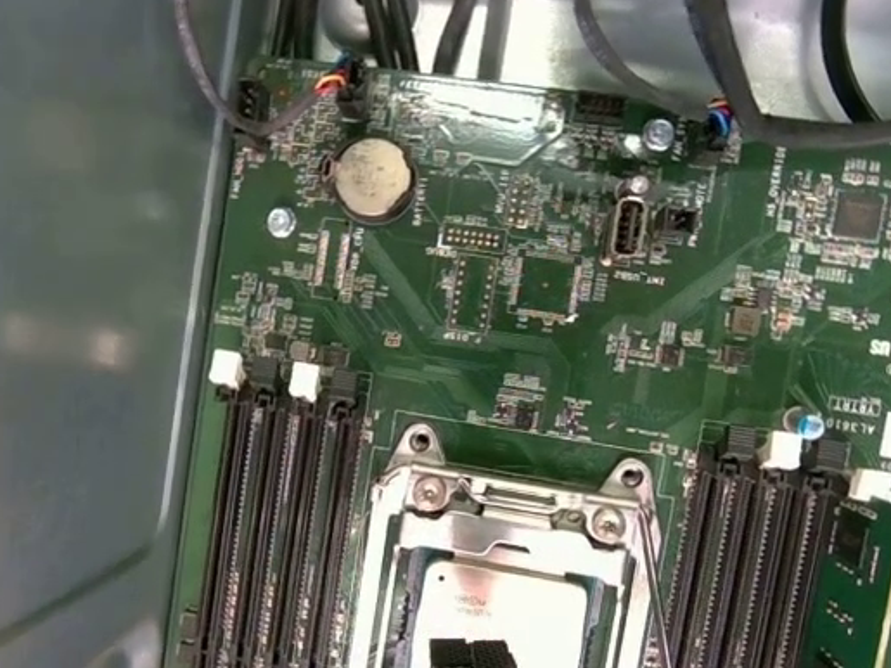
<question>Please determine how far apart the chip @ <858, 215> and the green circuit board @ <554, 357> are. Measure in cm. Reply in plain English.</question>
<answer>A string stretched from the chip @ <858, 215> to the green circuit board @ <554, 357> would measure 8.3 centimetres.</answer>
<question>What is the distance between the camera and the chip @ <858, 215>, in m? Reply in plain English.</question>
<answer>The chip @ <858, 215> is at a depth of 0.170 metres.</answer>
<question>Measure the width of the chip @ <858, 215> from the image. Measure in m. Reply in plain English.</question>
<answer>The width of the chip @ <858, 215> is 0.011 metres.</answer>
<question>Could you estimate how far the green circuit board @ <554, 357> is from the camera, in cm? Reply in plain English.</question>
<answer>The depth of the green circuit board @ <554, 357> is 17.9 centimetres.</answer>
